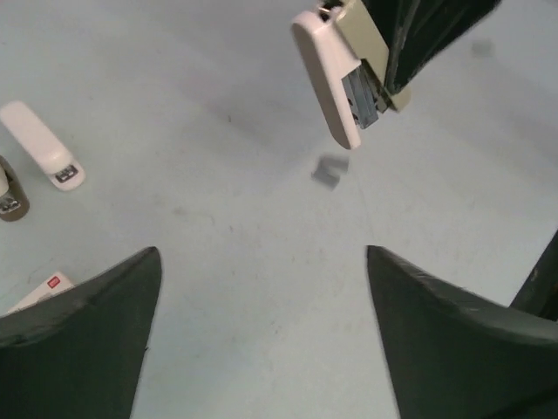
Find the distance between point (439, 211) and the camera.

approx. 362 millimetres

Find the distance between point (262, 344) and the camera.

approx. 292 millimetres

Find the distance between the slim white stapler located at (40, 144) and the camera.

approx. 324 millimetres

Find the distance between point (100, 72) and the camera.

approx. 439 millimetres

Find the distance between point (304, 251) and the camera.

approx. 334 millimetres

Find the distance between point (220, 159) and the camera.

approx. 381 millimetres

